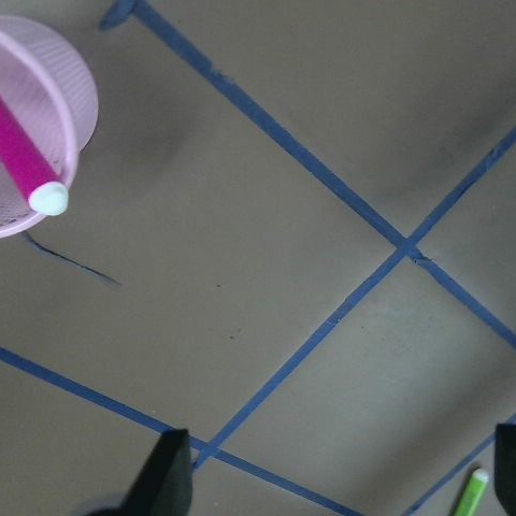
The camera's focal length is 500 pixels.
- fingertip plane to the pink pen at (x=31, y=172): 5cm
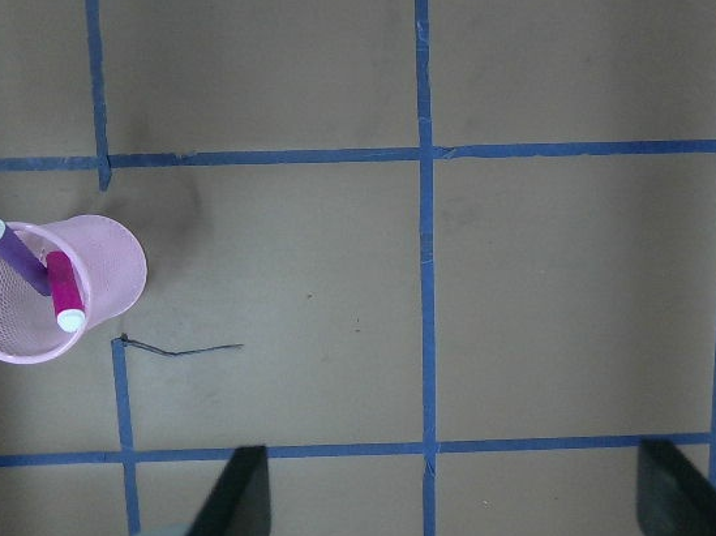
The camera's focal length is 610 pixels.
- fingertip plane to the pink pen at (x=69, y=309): 22cm
